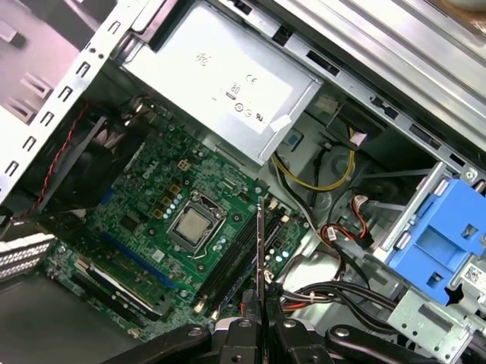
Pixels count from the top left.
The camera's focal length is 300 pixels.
| the CPU socket est. width | 5 centimetres |
| estimated 3D distance, the CPU socket at <200, 219> to the motherboard at <161, 257> | 7 centimetres |
